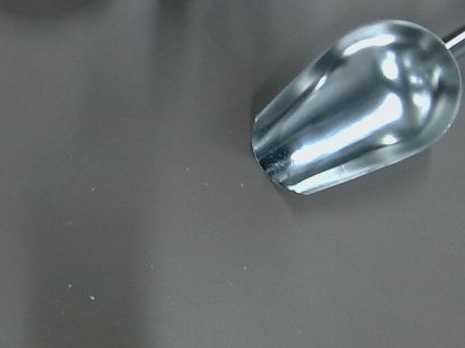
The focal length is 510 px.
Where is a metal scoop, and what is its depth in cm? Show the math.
Position in the image: (376, 99)
Edges: (366, 26), (417, 152)
Span in the image = sqrt((417 - 366)^2 + (152 - 26)^2) = 136 px
True span ≈ 9.7 cm
Depth = focal length * true span / span in the image = 510 * 9.7 / 136 = 36.4 cm
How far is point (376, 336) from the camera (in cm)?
38.0
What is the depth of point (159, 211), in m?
0.396
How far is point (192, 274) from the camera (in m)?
0.390
